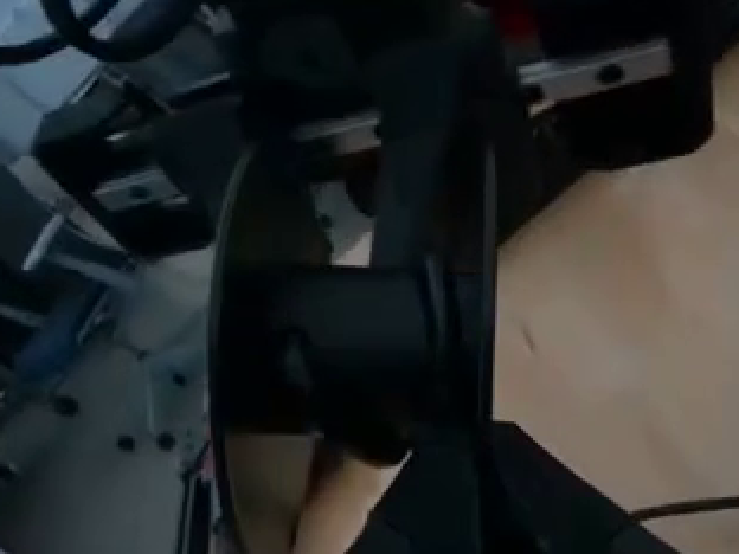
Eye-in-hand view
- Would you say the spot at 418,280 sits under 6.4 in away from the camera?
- yes
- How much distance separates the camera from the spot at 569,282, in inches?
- Roughly 18.6 in.
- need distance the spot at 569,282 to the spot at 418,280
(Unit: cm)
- I'd say 37.0 cm.
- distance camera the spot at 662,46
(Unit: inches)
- It's 7.1 in away.
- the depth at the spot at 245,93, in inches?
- I'd estimate 8.1 in.
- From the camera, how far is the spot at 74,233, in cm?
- The spot at 74,233 sits about 280.6 cm away.
